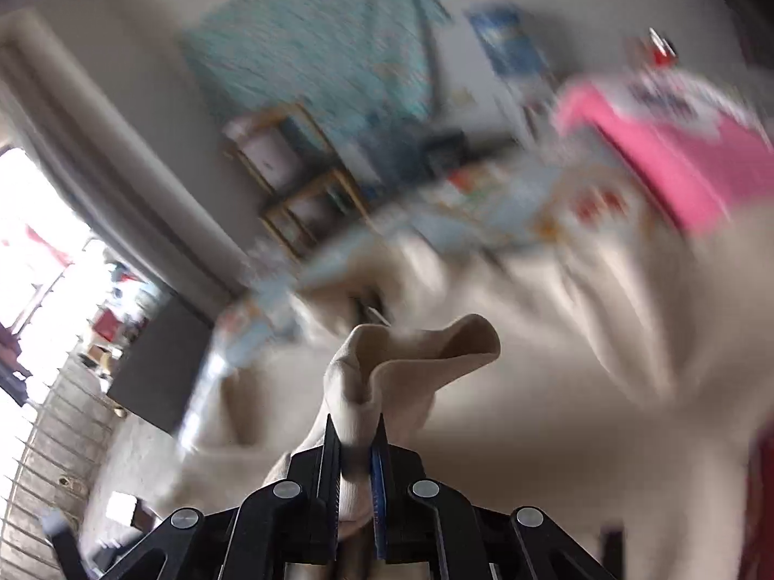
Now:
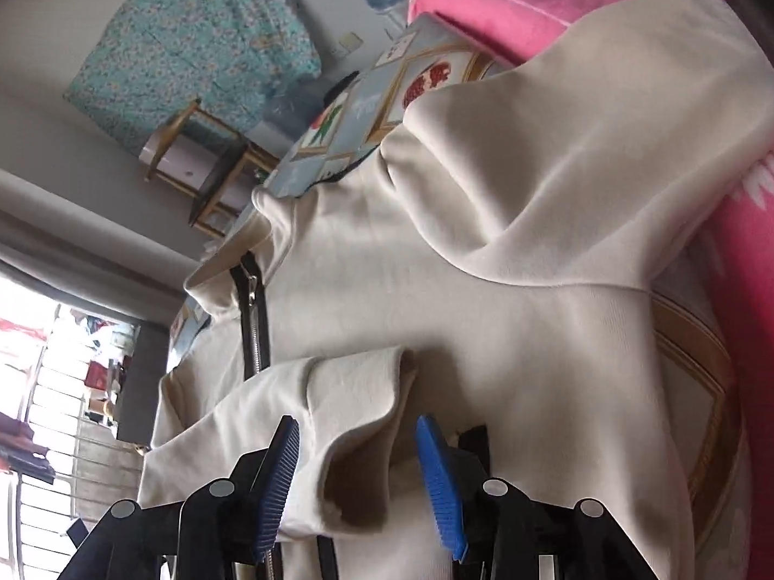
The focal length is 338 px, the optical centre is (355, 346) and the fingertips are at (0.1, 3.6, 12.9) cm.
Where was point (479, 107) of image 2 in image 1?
[666, 267]
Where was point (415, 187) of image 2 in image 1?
[597, 311]
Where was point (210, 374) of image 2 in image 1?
[293, 398]
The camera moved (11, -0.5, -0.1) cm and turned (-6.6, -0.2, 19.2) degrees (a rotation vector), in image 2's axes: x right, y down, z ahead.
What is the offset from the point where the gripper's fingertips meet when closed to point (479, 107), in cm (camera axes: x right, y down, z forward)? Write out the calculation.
Match in image 1: (666, 267)
Lens distortion: too large to triangulate
Estimated depth ≈ 14.2 cm
Right of the camera ≈ 6.8 cm
Down from the camera ≈ -13.2 cm
Offset = (right, down, depth) − fingertips = (6.8, -13.2, 14.2) − (0.1, 3.6, 12.9) = (6.7, -16.8, 1.3) cm
Between the fingers? no
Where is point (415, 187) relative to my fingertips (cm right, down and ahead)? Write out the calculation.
Match in image 1: (597, 311)
Lens distortion: too large to triangulate
Estimated depth ≈ 17.9 cm
Right of the camera ≈ 3.5 cm
Down from the camera ≈ -9.2 cm
Offset = (right, down, depth) − fingertips = (3.5, -9.2, 17.9) − (0.1, 3.6, 12.9) = (3.4, -12.8, 5.0) cm
Between the fingers? no
